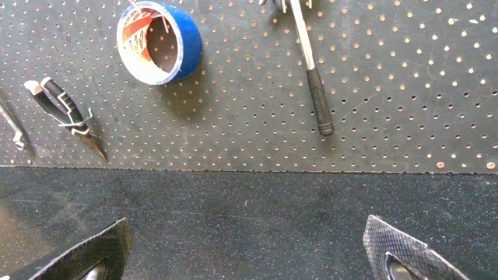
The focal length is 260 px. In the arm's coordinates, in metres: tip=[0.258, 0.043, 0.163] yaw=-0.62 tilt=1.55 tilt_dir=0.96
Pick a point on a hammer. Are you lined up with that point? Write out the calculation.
Hammer: at (311, 66)
Spot straight below the gripper: below the image
Gap right in the image ≈ 0.071 m
Gap up in the image ≈ 0.243 m
Image right, in the arm's axes = (cos(yaw), sin(yaw)) = (cos(-0.62), sin(-0.62)) = (0.814, -0.581)
Image up, in the arm's axes = (-sin(yaw), cos(yaw)) = (0.581, 0.814)
Move = gap right * image right + gap up * image up = 0.071 * (0.814, -0.581) + 0.243 * (0.581, 0.814) = (0.199, 0.157) m
New position = tip + move = (0.258, 0.043) + (0.199, 0.157) = (0.457, 0.200) m
Distance to move = sqrt(0.199^2 + 0.157^2) = 0.253 m
Lined up (within 0.02 m)? 0.253 >= 0.02, so no
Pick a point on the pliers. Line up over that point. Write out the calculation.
Pliers: at (68, 113)
Spot straight below the gripper: below the image
Gap right in the image ≈ -0.296 m
Gap up in the image ≈ 0.289 m
Image right, in the arm's axes = (cos(yaw), sin(yaw)) = (cos(-0.62), sin(-0.62)) = (0.814, -0.581)
Image up, in the arm's axes = (-sin(yaw), cos(yaw)) = (0.581, 0.814)
Move = gap right * image right + gap up * image up = -0.296 * (0.814, -0.581) + 0.289 * (0.581, 0.814) = (-0.073, 0.407) m
New position = tip + move = (0.258, 0.043) + (-0.073, 0.407) = (0.185, 0.450) m
Distance to move = sqrt((-0.073)^2 + 0.407^2) = 0.413 m
Lined up before moving (within 0.02 m)? 0.413 >= 0.02, so no
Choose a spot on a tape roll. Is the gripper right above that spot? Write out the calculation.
Tape roll: at (159, 43)
Spot straight below the gripper: below the image
Gap right in the image ≈ -0.123 m
Gap up in the image ≈ 0.296 m
Image right, in the arm's axes = (cos(yaw), sin(yaw)) = (cos(-0.62), sin(-0.62)) = (0.814, -0.581)
Image up, in the arm's axes = (-sin(yaw), cos(yaw)) = (0.581, 0.814)
Move = gap right * image right + gap up * image up = -0.123 * (0.814, -0.581) + 0.296 * (0.581, 0.814) = (0.072, 0.312) m
New position = tip + move = (0.258, 0.043) + (0.072, 0.312) = (0.330, 0.355) m
Distance to move = sqrt(0.072^2 + 0.312^2) = 0.320 m
Lined up (within 0.02 m)? 0.320 >= 0.02, so no
